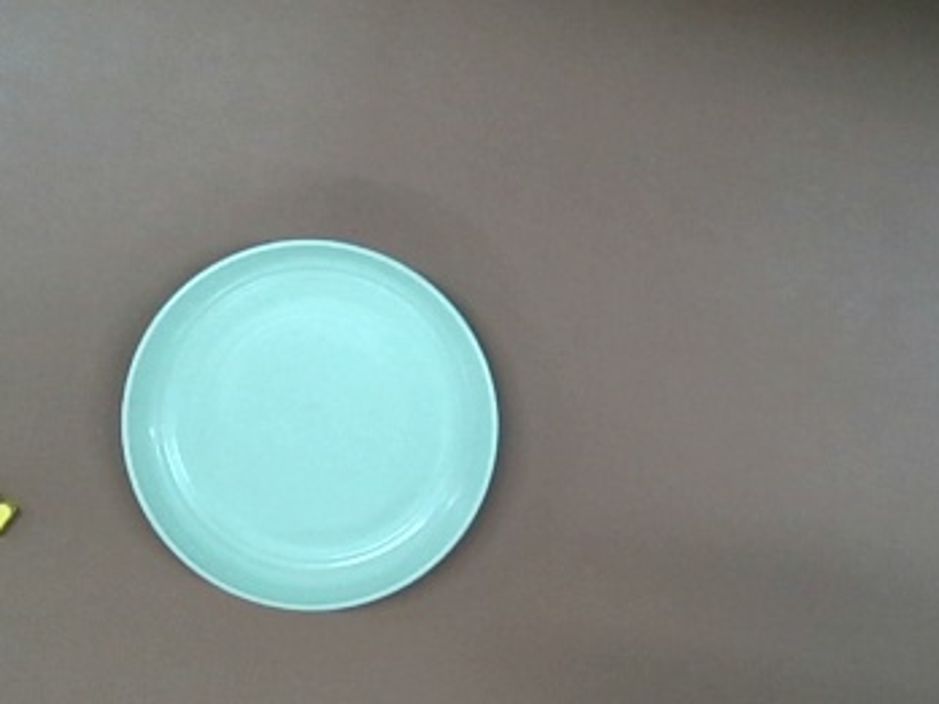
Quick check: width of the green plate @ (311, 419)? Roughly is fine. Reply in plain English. The true width of the green plate @ (311, 419) is 20 cm.
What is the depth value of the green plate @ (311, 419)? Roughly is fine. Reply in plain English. The camera sees the green plate @ (311, 419) at a depth of 57 cm.
